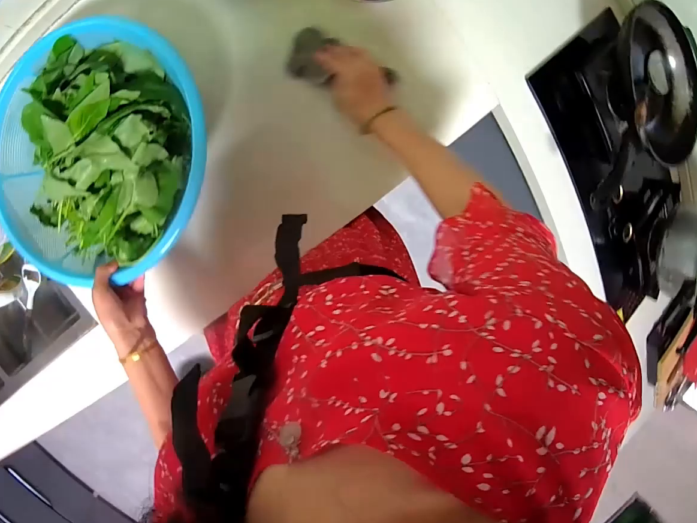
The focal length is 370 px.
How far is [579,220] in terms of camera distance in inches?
26.25

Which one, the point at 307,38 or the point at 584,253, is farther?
the point at 584,253

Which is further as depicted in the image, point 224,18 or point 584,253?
point 584,253

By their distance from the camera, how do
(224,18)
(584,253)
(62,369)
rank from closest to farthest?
(224,18)
(62,369)
(584,253)

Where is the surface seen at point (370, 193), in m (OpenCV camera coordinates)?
(0.035, -0.106, 0.578)

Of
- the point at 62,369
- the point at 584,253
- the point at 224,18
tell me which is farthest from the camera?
the point at 584,253

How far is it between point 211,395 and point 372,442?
153 millimetres

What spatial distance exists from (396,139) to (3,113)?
53.3 centimetres

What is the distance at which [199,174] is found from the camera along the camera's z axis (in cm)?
36.3

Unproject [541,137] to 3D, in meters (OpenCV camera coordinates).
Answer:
(0.380, -0.219, 0.612)

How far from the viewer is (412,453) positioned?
0.470ft

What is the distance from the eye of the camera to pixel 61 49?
29.7cm

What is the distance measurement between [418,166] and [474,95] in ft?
0.878

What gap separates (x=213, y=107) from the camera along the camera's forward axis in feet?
1.560

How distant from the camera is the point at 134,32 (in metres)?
0.319

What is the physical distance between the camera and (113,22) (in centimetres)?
30.7

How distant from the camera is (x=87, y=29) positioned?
305 mm

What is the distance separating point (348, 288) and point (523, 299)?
12.1 centimetres

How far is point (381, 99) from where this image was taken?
472 mm

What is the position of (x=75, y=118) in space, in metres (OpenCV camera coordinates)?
(-0.325, -0.165, 0.328)

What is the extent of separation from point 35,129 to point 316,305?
0.439 m

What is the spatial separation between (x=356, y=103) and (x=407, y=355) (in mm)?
382

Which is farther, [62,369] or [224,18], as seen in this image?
[62,369]
